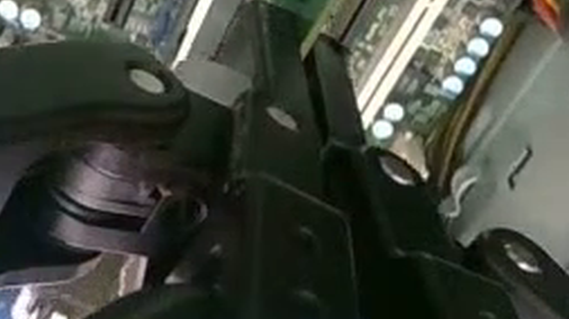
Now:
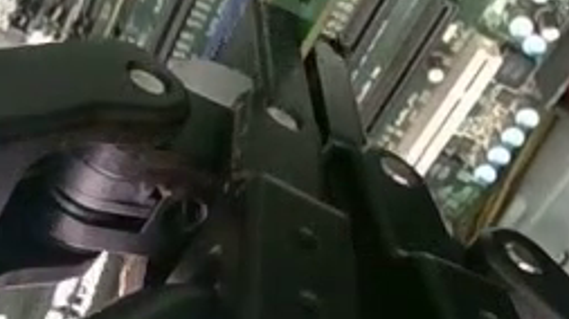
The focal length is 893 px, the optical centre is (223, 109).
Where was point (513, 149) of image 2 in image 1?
[479, 59]
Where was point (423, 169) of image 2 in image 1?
[393, 79]
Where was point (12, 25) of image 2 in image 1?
out of view
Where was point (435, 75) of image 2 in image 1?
out of view
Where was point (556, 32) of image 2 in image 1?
out of view
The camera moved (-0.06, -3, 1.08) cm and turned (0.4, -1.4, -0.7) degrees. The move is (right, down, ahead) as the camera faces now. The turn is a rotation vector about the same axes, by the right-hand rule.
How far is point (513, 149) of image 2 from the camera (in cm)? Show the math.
Match in image 1: (479, 59)
Lens distortion: small
Corrected for the turn = (479, 59) rotated by (-0.4, 1.4, 0.7) degrees = (503, 68)
Shift in y = 68 - 149 = -81 px
Pixels from centre = 68 - 109 = -41 px
Depth = (focal length * move down - pixels from centre * move ahead) / shift = (893 * (-3) - (-41) * 1.08) / (-81) = (-2679 - (-44.28)) / (-81) = -2634.72 / (-81) = 32.5 cm
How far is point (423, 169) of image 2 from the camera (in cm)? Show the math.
Match in image 1: (393, 79)
Lens distortion: small
Corrected for the turn = (393, 79) rotated by (-0.4, 1.4, 0.7) degrees = (416, 87)
Shift in y = 87 - 169 = -82 px
Pixels from centre = 87 - 109 = -22 px
Depth = (focal length * move down - pixels from centre * move ahead) / shift = (893 * (-3) - (-22) * 1.08) / (-82) = (-2679 - (-23.76)) / (-82) = -2655.24 / (-82) = 32.4 cm
